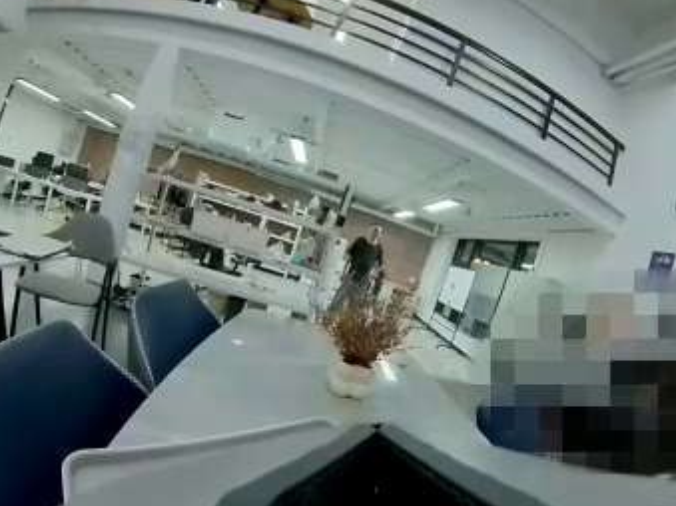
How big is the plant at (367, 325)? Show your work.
Real size ≈ 17.7 cm
Edges: (336, 346), (406, 301)
Size in pixels = √((406 - 336)² + (346 - 301)²) = 83 px
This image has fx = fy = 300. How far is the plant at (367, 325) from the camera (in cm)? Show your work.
Depth = focal length · real size / size in pixels = 300 · 17.7 / 83 = 64.0 cm
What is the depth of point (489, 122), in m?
2.68
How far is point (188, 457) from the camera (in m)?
0.30
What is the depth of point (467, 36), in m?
2.69
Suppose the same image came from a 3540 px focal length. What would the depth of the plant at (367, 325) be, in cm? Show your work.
Depth = focal length · real size / size in pixels = 3540 · 17.7 / 83 = 754.9 cm
